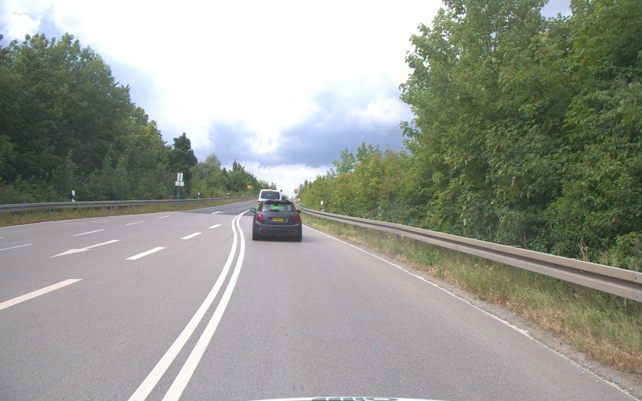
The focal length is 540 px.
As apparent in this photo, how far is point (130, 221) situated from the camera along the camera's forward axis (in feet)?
91.9

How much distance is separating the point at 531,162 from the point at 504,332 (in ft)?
19.0

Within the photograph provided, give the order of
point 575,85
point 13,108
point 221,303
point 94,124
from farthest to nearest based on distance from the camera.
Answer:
point 94,124, point 13,108, point 575,85, point 221,303

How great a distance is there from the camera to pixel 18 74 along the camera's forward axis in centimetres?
3338

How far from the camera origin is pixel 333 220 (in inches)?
1137

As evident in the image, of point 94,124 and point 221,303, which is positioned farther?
point 94,124

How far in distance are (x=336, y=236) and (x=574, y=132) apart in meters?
12.4

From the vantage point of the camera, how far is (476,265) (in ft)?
35.8

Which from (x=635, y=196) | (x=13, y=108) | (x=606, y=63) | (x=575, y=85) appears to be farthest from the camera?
(x=13, y=108)

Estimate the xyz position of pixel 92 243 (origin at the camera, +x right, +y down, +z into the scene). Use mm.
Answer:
(-7110, 1348, 16440)

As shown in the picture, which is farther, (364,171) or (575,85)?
(364,171)

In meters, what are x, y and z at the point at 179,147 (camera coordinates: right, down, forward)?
(-15.02, -4.84, 55.03)

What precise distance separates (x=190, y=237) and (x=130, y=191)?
19.2m

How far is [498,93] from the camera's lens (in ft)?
45.6

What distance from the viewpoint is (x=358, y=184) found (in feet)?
97.7

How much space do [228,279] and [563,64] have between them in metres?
8.04

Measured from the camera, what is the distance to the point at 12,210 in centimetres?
2291

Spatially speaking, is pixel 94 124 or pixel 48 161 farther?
pixel 94 124

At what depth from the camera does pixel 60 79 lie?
39.6m

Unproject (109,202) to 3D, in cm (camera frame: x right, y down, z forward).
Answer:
(-1262, 27, 3140)

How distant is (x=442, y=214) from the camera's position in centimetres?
1821

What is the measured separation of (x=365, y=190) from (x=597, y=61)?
53.0ft

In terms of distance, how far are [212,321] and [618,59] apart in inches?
362
